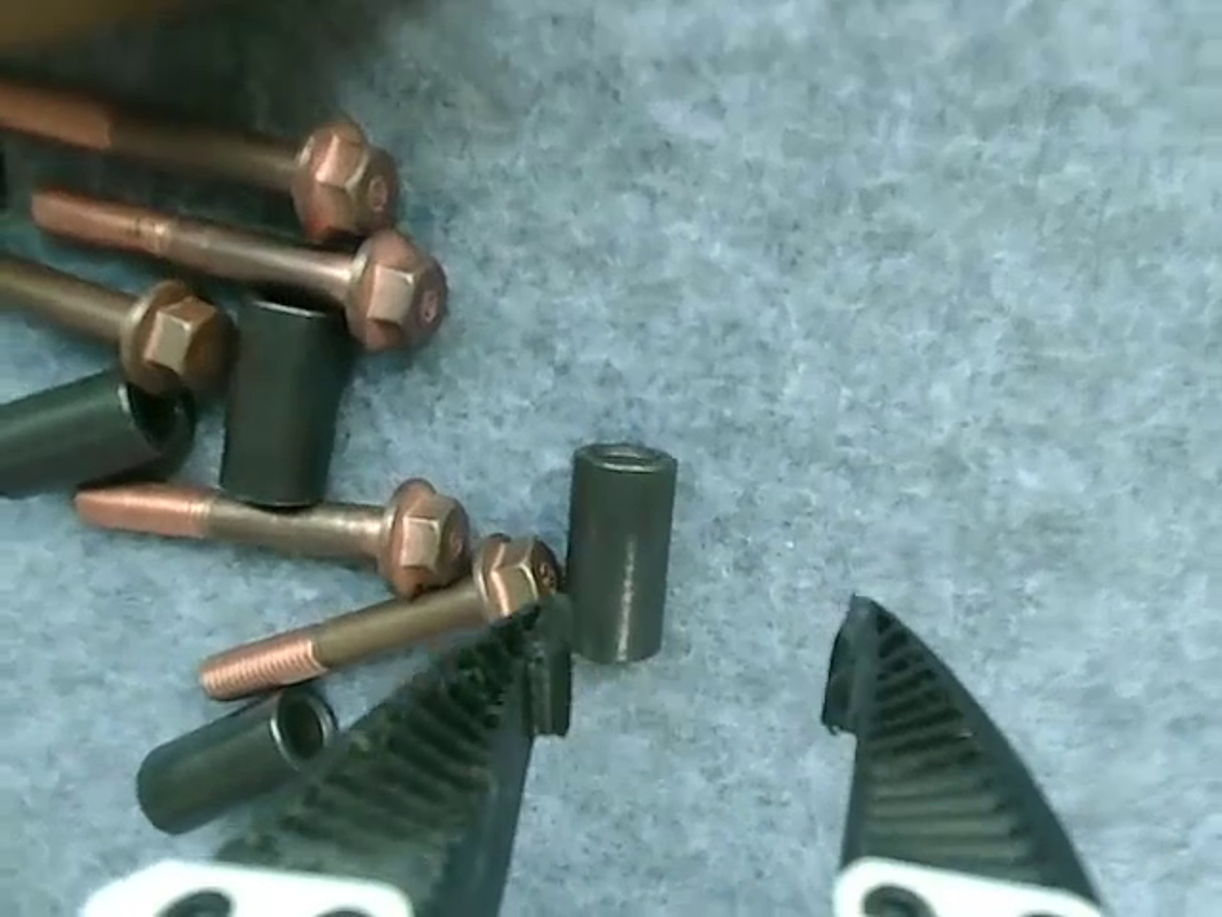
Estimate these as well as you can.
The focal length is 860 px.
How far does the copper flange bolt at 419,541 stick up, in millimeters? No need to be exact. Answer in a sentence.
It's 16 millimeters tall.

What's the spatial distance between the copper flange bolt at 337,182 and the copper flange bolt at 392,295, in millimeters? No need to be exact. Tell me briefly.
approx 19 millimeters

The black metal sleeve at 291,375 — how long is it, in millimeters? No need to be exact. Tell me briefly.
Probably 35 millimeters.

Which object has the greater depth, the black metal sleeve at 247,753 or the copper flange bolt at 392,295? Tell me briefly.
the black metal sleeve

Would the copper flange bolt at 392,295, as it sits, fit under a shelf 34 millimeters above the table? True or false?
True.

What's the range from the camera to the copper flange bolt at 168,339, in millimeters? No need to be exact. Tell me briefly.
Roughly 144 millimeters.

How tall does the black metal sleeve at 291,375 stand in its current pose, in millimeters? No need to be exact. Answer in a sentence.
It's 16 millimeters tall.

